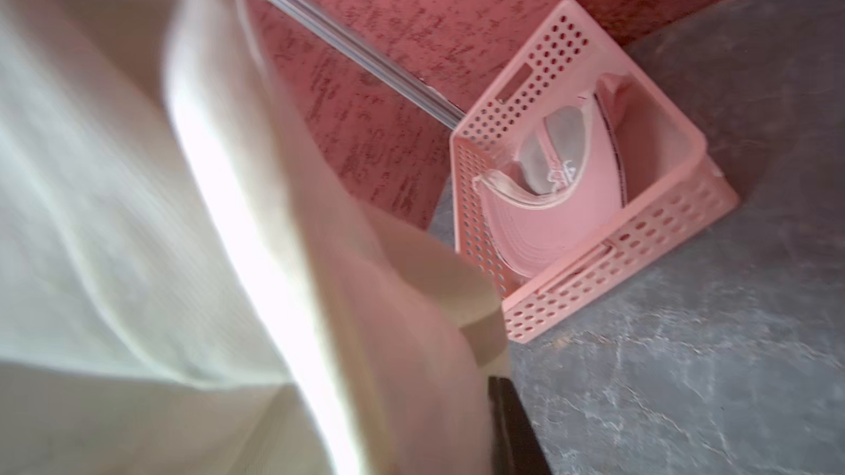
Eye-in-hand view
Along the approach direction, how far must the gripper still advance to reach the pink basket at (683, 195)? Around 16.6 centimetres
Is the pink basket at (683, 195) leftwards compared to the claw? No
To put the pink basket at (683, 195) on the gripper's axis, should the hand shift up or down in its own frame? Down
